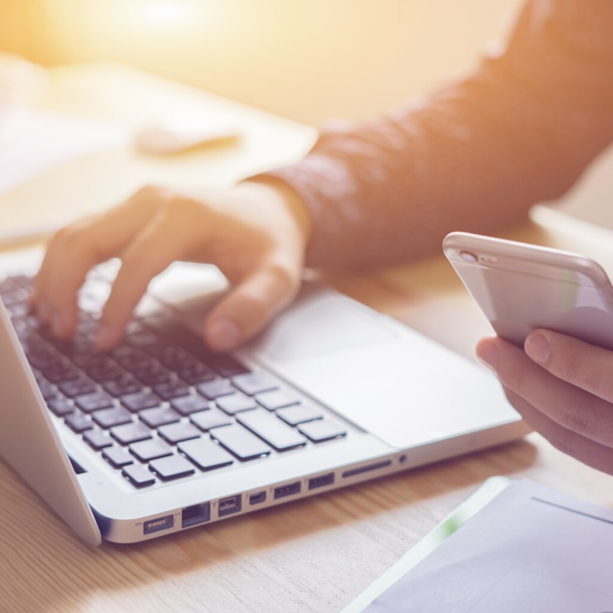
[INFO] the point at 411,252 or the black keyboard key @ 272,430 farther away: The point at 411,252
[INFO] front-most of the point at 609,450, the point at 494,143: The point at 609,450
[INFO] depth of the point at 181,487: 56.4 cm
